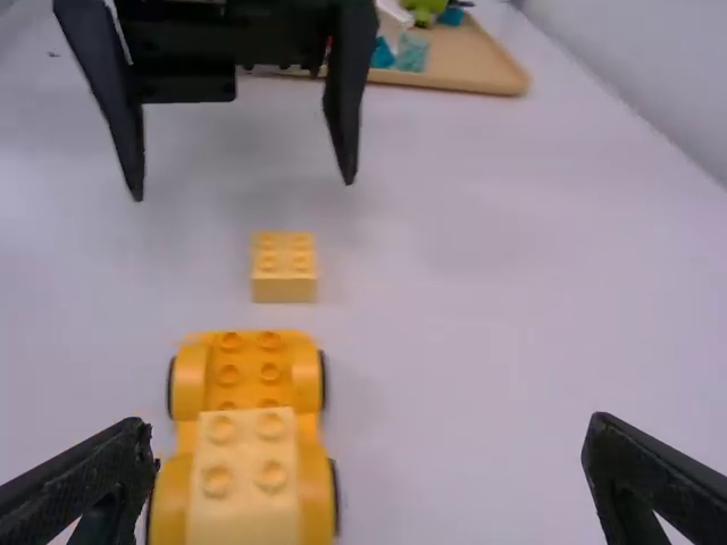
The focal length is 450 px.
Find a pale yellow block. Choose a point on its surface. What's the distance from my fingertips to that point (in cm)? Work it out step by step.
Where the fingertips would meet: pixel (368, 441), depth ≈ 9.5 cm
Pale yellow block: pixel (243, 491), depth ≈ 13.4 cm
Ahead = object depth - fingertip depth = 13.4 - 9.5 = 3.9 cm
Right of the fingertips ≈ -3.7 cm
Down from the fingertips ≈ 3.0 cm
Distance = √(ahead² + right² + down²) = √(3.9² + (-3.7)² + 3.0²) = 6.2 cm
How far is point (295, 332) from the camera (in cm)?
19.8
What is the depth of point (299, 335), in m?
0.196
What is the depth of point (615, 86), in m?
0.574
